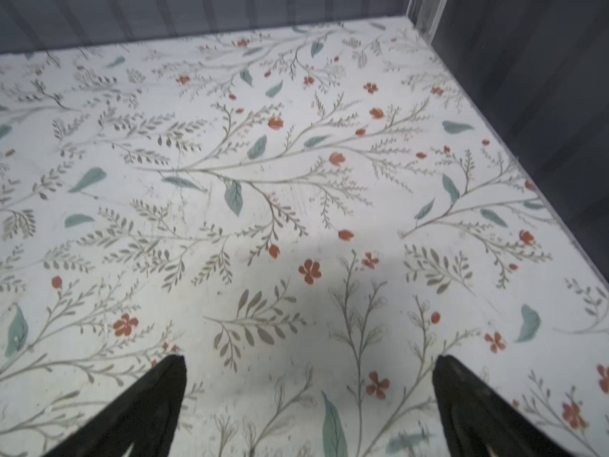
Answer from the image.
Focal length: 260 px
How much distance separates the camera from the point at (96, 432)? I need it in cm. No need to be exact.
6 cm

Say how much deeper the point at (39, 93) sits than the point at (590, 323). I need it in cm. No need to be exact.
11 cm

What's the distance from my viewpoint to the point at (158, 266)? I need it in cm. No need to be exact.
19 cm

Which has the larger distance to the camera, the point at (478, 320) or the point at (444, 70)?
the point at (444, 70)

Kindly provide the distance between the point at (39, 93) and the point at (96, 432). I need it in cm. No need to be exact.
37 cm

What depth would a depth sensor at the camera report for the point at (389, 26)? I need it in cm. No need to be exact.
34 cm

